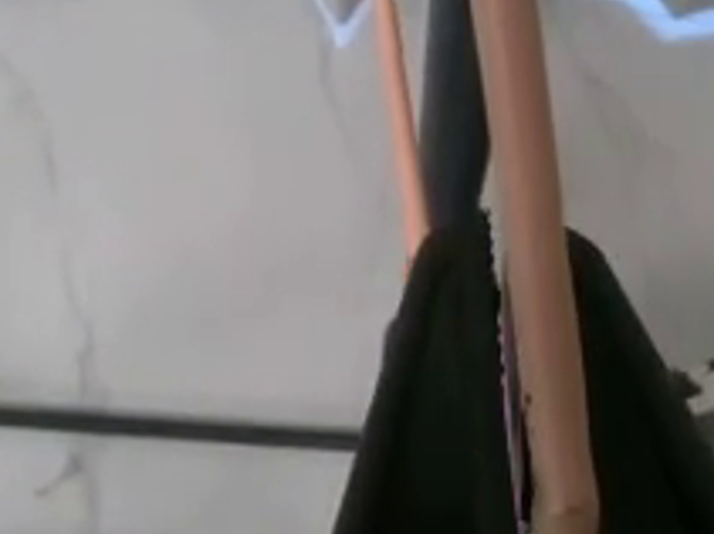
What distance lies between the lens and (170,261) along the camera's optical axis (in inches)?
45.94

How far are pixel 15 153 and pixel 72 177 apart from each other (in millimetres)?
70

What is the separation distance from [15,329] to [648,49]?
2.491ft

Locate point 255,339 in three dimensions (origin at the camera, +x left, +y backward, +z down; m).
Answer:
(0.106, -1.141, 0.075)

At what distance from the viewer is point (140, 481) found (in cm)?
109.7

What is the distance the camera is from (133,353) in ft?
3.732

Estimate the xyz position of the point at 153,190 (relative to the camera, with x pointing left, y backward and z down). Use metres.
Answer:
(0.219, -1.192, -0.082)

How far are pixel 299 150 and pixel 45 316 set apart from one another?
0.320m

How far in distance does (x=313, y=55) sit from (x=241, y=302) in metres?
0.298

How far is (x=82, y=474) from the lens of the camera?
110.0 centimetres

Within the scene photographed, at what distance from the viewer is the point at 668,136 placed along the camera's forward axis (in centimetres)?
120.9

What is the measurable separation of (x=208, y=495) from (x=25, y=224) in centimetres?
35.2

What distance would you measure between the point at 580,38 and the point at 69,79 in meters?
0.576

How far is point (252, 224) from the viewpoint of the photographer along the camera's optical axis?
1180mm

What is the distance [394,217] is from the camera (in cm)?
117.6

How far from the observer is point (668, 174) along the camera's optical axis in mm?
1196

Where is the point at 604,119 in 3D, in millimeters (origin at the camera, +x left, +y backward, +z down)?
(-274, -1216, -165)

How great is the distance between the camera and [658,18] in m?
1.241
